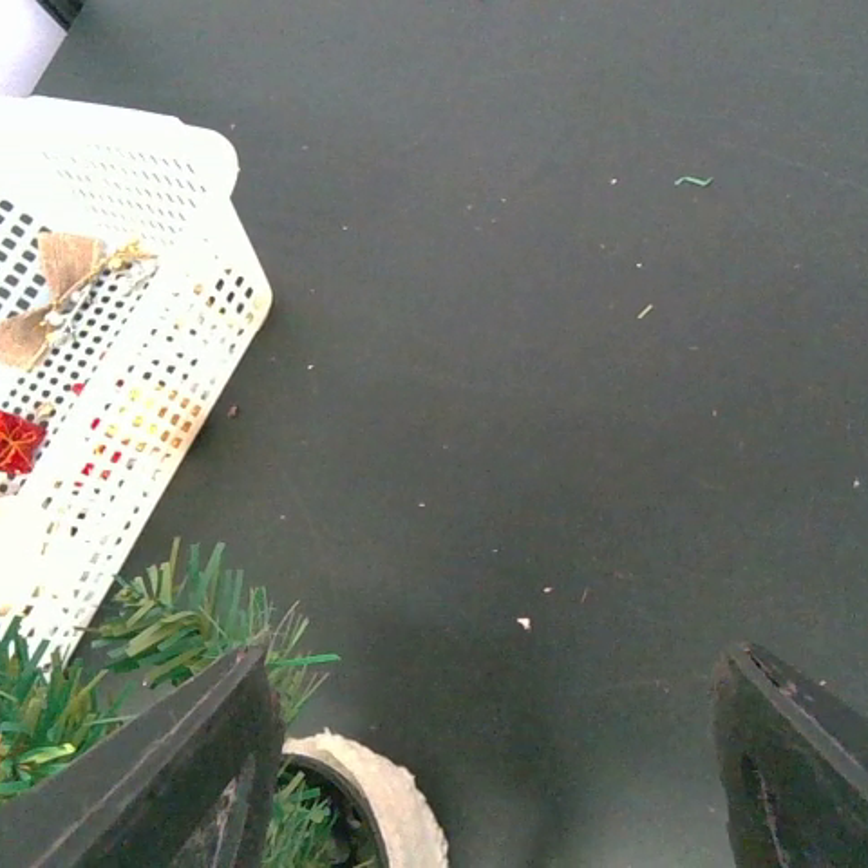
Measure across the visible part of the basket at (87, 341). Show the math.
Actual span ≈ 29.5 cm
Opposite edges: (87, 105), (87, 624)
Apparent span = 624 − 105 = 519 px
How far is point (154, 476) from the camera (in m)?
0.394
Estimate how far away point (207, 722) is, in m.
0.071
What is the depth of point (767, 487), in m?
0.305
